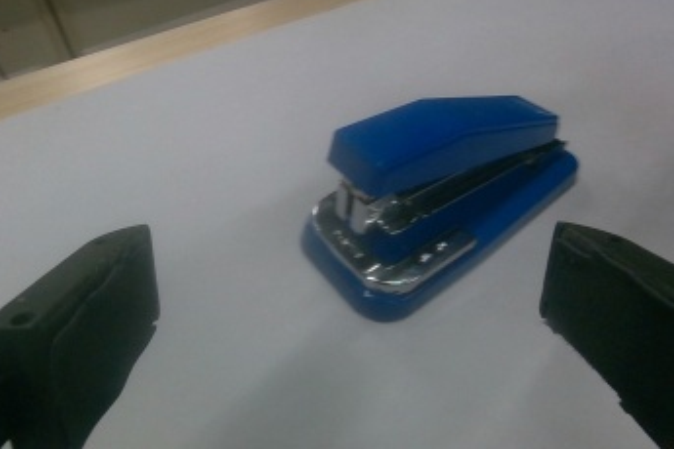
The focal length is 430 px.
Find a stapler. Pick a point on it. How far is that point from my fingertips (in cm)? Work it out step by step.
Where the fingertips would meet: pixel (343, 243), depth: about 11.4 cm
Stapler: pixel (452, 164), depth: about 14.7 cm
Forward = object depth - fingertip depth = 14.7 - 11.4 = 3.3 cm
Right of the fingertips: about 4.1 cm
Down from the fingertips: about -2.5 cm
Distance = sqrt(forward^2 + right^2 + down^2) = sqrt(3.3^2 + 4.1^2 + (-2.5)^2) = 5.8 cm
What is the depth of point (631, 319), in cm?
6.9
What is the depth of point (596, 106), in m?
0.25
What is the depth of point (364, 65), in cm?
28.7
